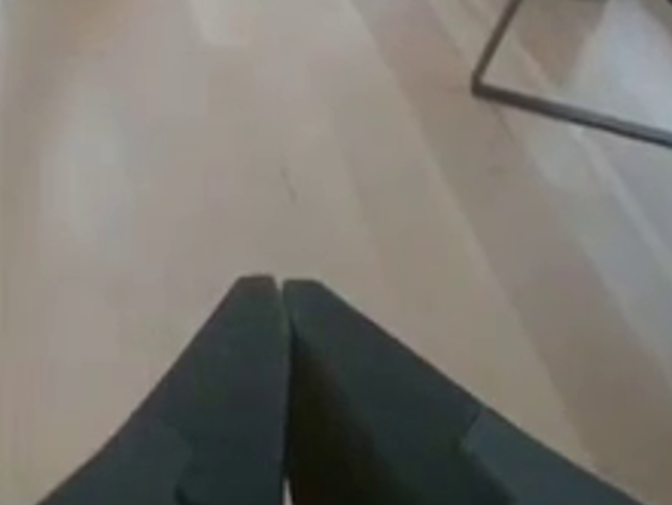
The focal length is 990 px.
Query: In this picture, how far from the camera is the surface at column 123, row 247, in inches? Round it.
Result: About 13 inches.
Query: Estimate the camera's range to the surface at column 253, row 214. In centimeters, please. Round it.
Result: About 38 centimeters.
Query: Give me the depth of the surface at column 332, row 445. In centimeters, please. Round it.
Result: About 8 centimeters.
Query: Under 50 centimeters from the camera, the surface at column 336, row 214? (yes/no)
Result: Yes.
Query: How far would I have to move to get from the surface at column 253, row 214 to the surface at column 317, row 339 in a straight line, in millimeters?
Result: About 288 millimeters.
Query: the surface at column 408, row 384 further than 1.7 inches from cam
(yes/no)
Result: Yes.
